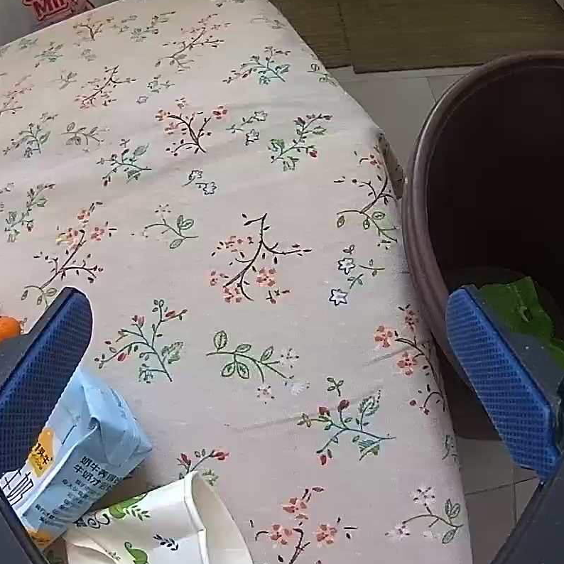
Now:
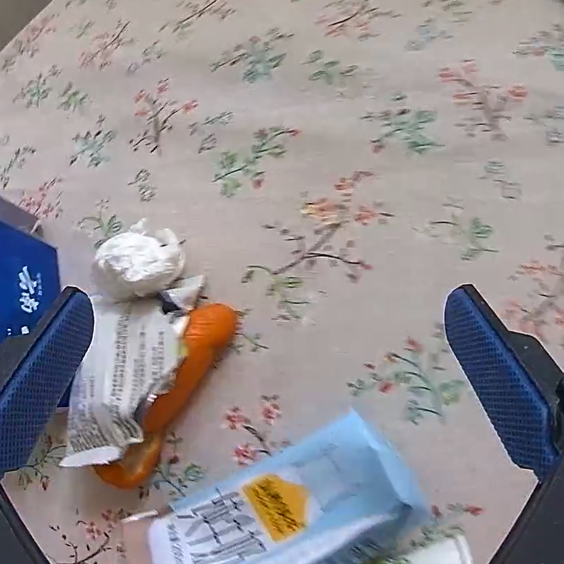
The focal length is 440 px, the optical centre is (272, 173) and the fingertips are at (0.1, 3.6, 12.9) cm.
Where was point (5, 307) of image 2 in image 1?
out of view
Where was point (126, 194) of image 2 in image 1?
out of view
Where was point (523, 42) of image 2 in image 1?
[234, 70]
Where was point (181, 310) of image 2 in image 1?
out of view
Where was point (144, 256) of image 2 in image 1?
out of view
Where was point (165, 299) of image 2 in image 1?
out of view
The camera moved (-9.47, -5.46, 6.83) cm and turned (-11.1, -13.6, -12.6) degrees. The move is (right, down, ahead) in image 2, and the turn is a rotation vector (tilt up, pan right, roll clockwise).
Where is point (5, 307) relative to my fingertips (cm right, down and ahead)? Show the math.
Same point in image 1: out of view, so can't triangulate
Estimated depth ~ 18.9 cm
Right of the camera ~ -13.8 cm
Down from the camera ~ 7.0 cm
From the fingertips = (right, down, depth) - fingertips = (-13.8, 7.0, 18.9) - (0.1, 3.6, 12.9) = (-13.9, 3.4, 6.0) cm
If I closed now, would that point be between the fingertips? no
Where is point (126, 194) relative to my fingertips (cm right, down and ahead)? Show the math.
Same point in image 1: out of view, so can't triangulate
Estimated depth ~ 26.2 cm
Right of the camera ~ -9.0 cm
Down from the camera ~ 1.3 cm
From the fingertips = (right, down, depth) - fingertips = (-9.0, 1.3, 26.2) - (0.1, 3.6, 12.9) = (-9.1, -2.3, 13.3) cm
If I closed now, would that point be between the fingertips? no
